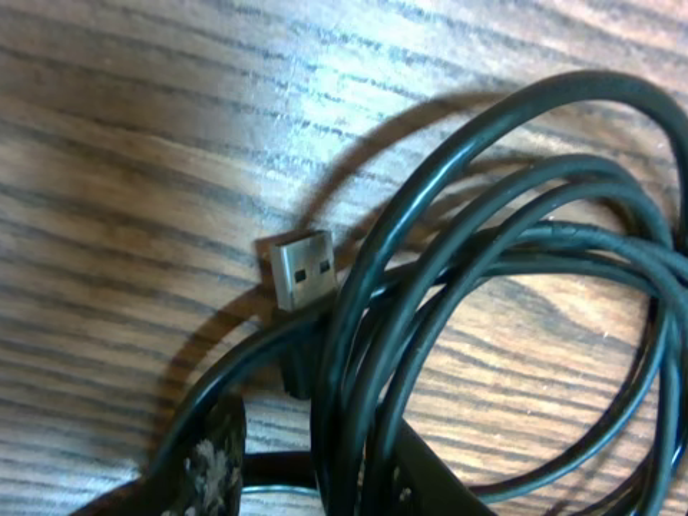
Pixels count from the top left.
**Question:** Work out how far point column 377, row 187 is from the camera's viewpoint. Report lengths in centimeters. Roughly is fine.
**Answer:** 9 centimeters, roughly.

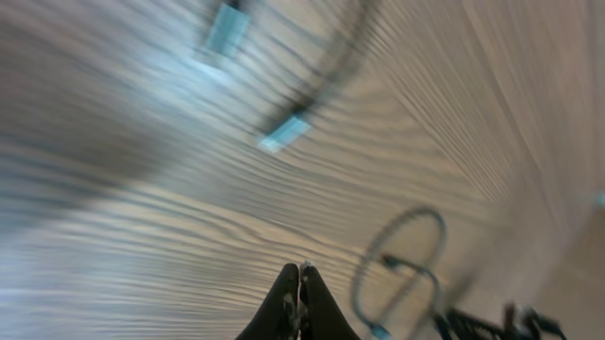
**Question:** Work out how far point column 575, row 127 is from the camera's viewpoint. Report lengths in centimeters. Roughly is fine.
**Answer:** 50 centimeters, roughly.

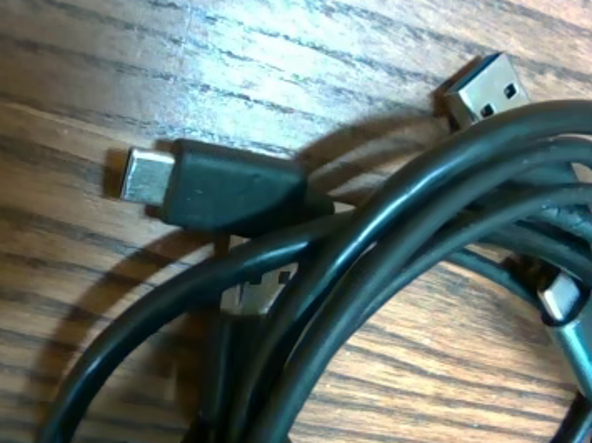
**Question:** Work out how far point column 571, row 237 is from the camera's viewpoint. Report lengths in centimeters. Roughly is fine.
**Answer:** 10 centimeters, roughly.

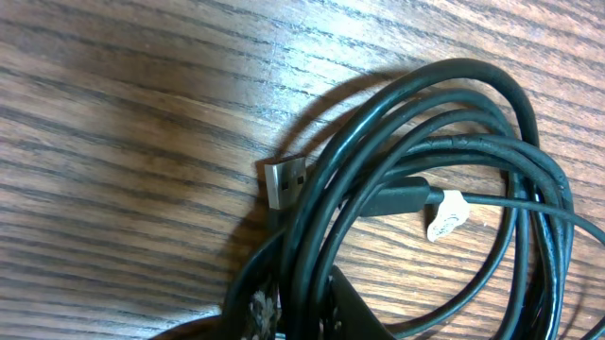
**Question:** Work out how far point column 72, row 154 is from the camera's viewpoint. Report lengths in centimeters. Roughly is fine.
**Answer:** 8 centimeters, roughly.

